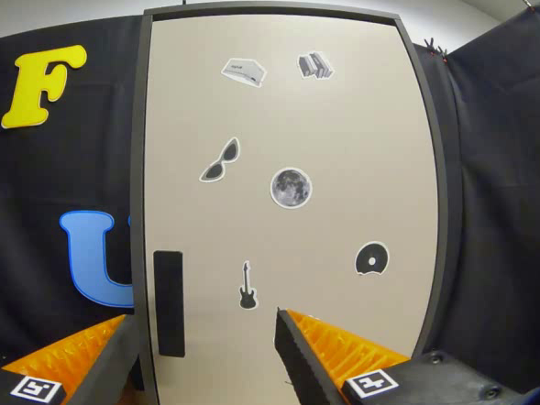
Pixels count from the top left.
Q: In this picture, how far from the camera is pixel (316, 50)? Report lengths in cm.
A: Looks like 34.1 centimeters.
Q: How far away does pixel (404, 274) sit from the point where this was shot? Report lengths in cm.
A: Depth: 33.5 centimeters.
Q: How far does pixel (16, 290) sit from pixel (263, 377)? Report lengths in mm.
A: Best guess: 813 millimeters.
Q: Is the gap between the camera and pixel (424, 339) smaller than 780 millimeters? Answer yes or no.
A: yes
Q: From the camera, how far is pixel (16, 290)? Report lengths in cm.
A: 63.4 centimeters.
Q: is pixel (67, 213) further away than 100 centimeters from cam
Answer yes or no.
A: no
